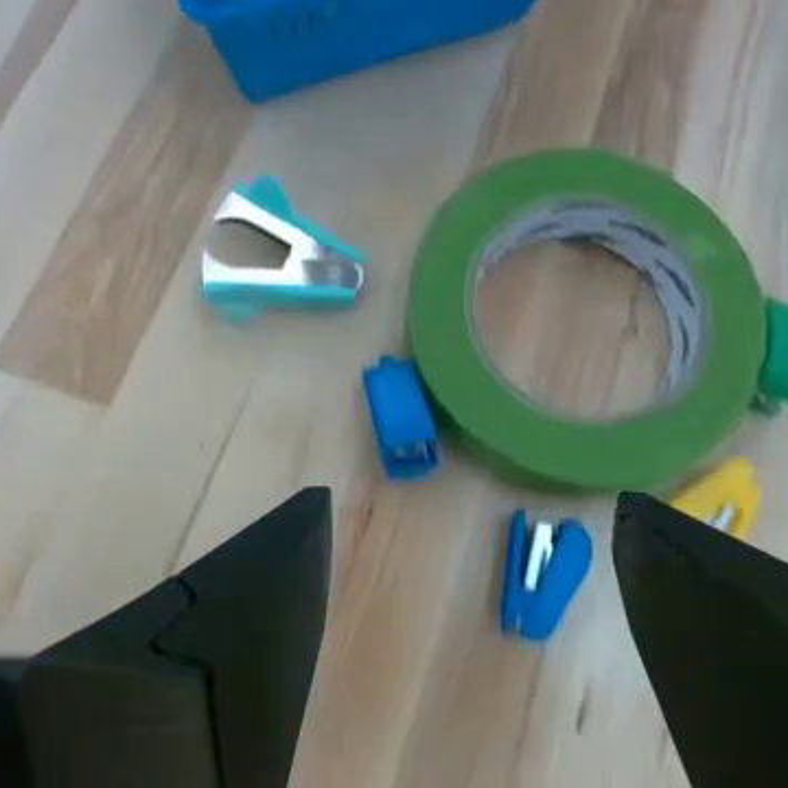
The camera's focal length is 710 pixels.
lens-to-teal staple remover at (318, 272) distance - 247 millimetres
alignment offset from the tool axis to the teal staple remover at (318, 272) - left by 43 millimetres, up by 10 millimetres
